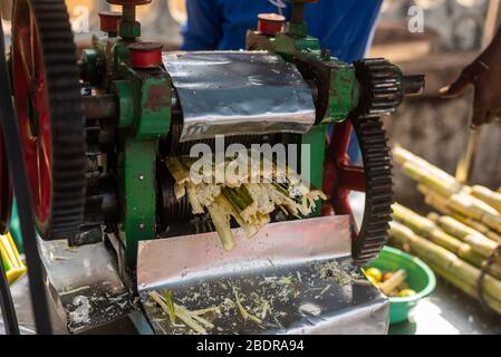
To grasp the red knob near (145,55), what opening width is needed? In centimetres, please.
3.2 cm
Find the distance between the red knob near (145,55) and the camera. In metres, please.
0.968 m
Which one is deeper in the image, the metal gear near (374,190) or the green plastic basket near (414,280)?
the green plastic basket
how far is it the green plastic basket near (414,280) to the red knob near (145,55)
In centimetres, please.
69.6 cm
